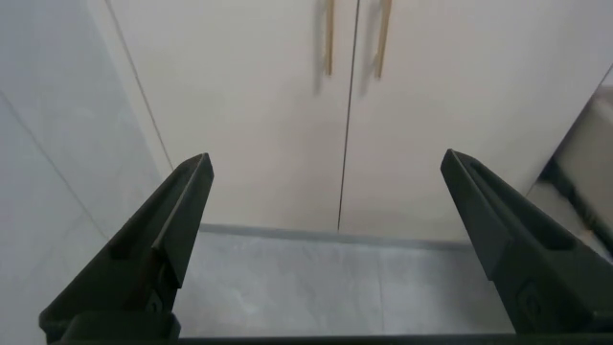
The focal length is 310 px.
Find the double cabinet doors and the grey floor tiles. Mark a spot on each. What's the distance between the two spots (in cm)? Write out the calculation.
Double cabinet doors: at (432, 125), depth: about 57.4 cm
Grey floor tiles: at (316, 278), depth: about 84.0 cm
Gap across the image: about 42.4 cm
Depth gap = 84.0 - 57.4 = 26.6 cm
Straight-line distance = sqrt(gap across the image^2 + depth gap^2) = sqrt(42.4^2 + 26.6^2) = 50.1 cm
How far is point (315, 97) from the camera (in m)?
0.559
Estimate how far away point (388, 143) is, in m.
0.612
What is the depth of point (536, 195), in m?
0.649
